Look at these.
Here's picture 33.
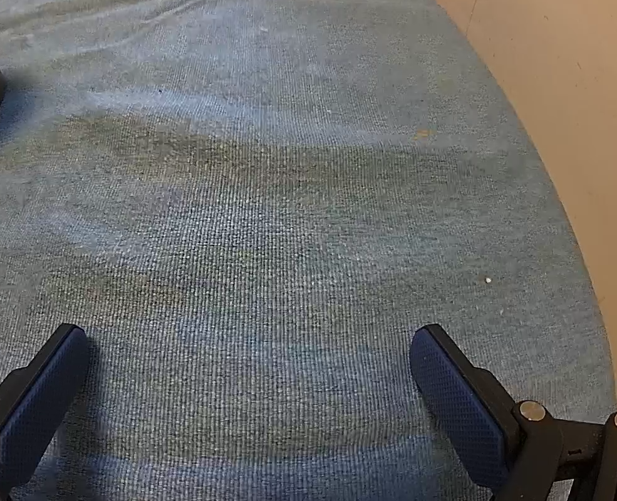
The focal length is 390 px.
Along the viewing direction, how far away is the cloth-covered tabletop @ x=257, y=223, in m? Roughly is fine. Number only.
0.13
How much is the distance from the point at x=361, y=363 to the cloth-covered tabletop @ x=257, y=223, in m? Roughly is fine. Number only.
0.06
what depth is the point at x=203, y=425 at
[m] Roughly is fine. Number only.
0.10
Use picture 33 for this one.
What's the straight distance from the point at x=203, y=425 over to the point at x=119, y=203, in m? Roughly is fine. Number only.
0.09
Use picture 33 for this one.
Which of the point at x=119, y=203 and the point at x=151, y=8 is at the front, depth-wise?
point at x=119, y=203
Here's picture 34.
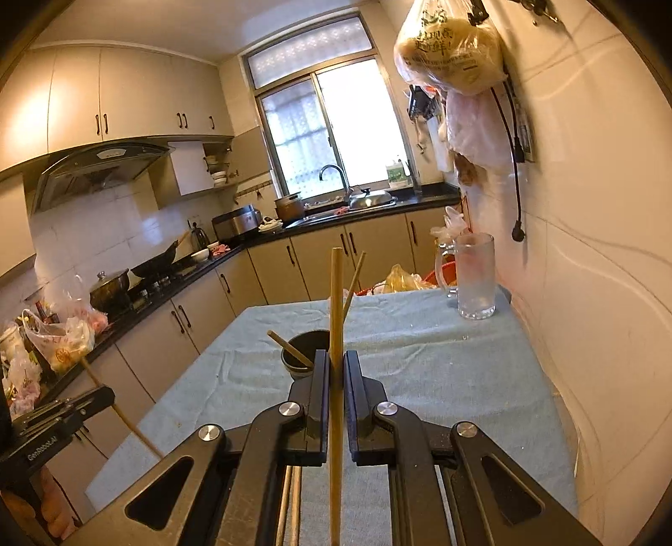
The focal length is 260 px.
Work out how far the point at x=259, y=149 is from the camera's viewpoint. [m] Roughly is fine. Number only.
1.99
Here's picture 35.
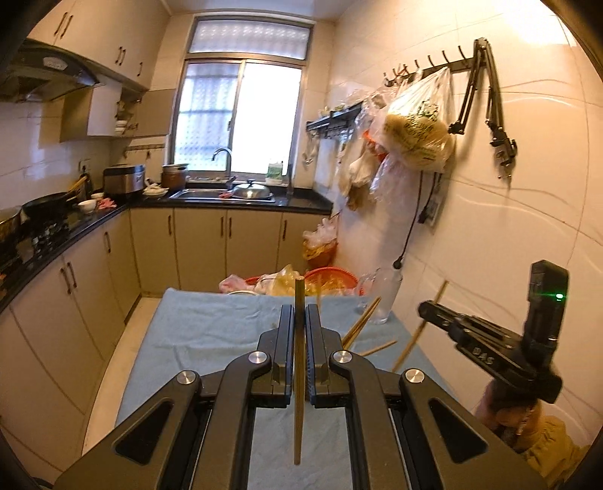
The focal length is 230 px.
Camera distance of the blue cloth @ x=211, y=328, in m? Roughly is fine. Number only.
0.52
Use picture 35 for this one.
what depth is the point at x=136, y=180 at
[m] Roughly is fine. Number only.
1.25
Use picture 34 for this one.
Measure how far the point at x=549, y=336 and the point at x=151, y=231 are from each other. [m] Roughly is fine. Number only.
2.15
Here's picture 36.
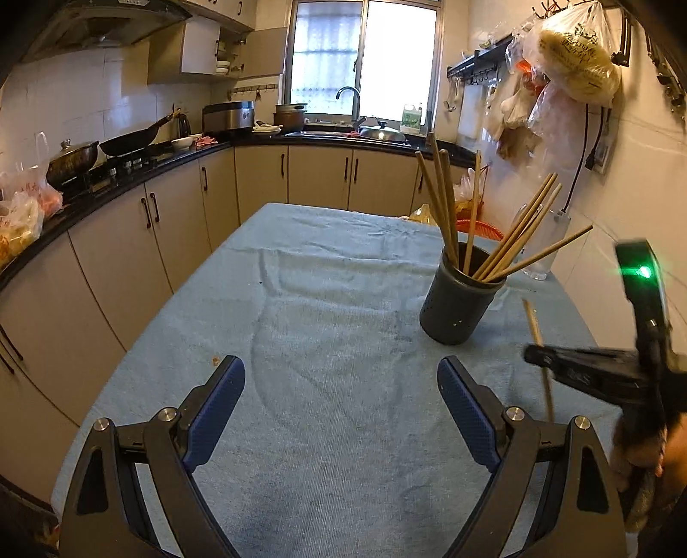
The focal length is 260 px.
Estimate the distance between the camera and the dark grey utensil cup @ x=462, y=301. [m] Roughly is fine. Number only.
0.26
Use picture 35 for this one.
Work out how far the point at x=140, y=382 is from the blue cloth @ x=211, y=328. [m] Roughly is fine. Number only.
0.23
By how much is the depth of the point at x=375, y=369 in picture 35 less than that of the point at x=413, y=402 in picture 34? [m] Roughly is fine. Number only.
0.24
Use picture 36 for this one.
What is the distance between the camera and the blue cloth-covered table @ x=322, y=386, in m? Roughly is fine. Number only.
0.24
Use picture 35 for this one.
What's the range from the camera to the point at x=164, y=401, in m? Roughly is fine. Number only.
0.05
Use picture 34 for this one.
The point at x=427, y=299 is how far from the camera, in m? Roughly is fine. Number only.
0.56
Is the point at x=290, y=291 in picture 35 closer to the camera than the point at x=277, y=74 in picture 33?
No.
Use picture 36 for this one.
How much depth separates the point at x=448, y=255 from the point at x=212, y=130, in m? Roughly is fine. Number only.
1.00
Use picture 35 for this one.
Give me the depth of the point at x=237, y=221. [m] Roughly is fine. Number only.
1.48
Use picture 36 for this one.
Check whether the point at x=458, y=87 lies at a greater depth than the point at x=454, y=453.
Yes.
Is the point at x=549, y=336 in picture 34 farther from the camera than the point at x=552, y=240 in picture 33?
Yes.
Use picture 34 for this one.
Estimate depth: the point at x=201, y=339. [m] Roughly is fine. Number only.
1.24
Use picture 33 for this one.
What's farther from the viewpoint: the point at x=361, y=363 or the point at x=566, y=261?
point at x=566, y=261
